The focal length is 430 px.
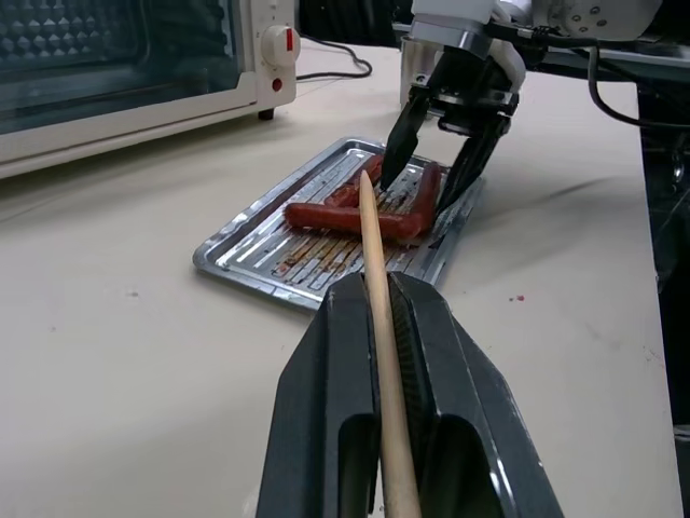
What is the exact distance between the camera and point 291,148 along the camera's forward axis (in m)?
0.413

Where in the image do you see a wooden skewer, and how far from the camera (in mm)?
(371, 270), 101 mm

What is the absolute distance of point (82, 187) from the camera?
330 millimetres

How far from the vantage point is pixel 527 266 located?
0.275 metres

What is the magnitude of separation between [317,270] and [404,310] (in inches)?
6.93

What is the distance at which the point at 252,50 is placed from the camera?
0.401m

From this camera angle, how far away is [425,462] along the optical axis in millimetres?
62

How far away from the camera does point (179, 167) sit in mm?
367

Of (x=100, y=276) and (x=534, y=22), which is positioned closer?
(x=100, y=276)

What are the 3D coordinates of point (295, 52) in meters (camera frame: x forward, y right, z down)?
(0.427, -0.049, -0.212)

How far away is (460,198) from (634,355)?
0.163 metres

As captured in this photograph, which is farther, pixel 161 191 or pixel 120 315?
pixel 161 191

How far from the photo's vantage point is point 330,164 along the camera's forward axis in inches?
15.10

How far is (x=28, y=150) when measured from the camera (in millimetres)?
301

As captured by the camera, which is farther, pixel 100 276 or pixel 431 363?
pixel 100 276

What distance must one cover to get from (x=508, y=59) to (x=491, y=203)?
10.4 centimetres

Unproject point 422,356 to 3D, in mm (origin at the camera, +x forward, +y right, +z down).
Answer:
(67, 12, 15)

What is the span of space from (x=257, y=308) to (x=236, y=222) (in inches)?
3.18
